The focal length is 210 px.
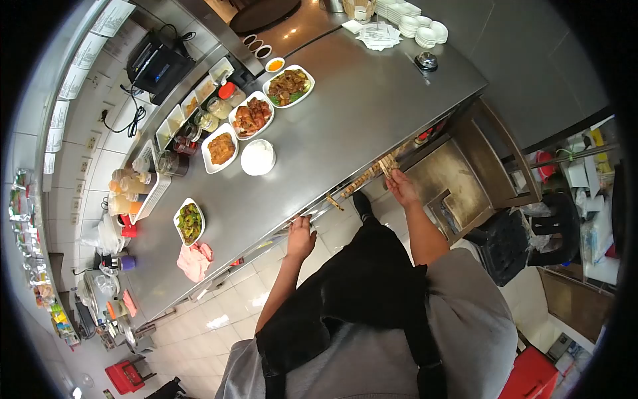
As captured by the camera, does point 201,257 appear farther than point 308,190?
Yes

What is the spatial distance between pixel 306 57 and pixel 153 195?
1001 mm

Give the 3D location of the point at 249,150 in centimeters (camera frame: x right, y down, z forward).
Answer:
(-18.8, -17.1, 54.6)

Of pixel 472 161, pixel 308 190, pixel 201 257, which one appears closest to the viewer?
pixel 308 190

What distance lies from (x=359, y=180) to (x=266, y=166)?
0.282 m

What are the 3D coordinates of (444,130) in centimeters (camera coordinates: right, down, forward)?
(67.2, -42.1, 84.8)

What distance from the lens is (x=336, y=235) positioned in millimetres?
1350

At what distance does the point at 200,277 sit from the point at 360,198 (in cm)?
101.1

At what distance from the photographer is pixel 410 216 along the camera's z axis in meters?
0.511

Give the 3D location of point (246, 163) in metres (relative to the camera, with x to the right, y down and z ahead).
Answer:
(-0.198, -0.136, 0.556)

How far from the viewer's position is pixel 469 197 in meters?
0.762

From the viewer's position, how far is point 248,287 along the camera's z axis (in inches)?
58.43

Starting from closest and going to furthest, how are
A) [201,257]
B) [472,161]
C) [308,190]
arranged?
[308,190] → [201,257] → [472,161]

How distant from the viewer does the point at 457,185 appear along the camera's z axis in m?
0.781

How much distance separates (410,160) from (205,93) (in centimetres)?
92.1

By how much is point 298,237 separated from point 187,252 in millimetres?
457

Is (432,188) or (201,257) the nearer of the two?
(201,257)

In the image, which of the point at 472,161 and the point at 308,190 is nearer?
the point at 308,190

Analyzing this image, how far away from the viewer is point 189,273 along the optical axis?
0.664 metres

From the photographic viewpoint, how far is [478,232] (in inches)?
30.65

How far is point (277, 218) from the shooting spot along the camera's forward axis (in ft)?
1.954

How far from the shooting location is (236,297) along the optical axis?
1506 millimetres

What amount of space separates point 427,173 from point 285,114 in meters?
0.675
